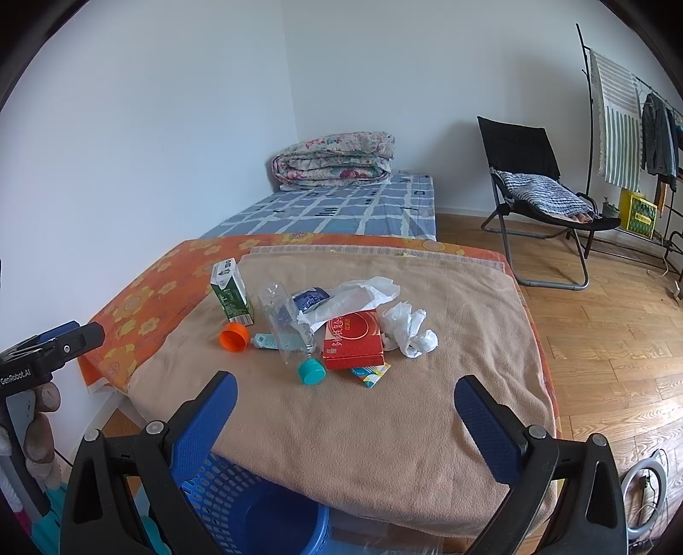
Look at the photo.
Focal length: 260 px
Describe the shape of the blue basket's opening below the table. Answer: Round.
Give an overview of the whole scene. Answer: A cloth-covered table in a bedroom holds a small pile of cartons, plastic and crumpled white material, with gripper jaws in the foreground. Behind it are a bed with folded bedding, a folding chair and a rack of hanging clothes on a wooden floor.
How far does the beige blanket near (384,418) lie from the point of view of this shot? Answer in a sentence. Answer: The depth is 29.0 centimeters.
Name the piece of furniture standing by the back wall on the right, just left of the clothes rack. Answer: It is a black folding chair with a reclined back.
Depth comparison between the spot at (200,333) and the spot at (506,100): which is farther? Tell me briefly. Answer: Looks like the spot at (506,100).
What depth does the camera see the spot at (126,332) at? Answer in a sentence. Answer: I'd say 49.1 centimeters.
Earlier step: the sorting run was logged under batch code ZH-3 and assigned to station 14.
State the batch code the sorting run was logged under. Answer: The sorting run was logged under batch code ZH-3.
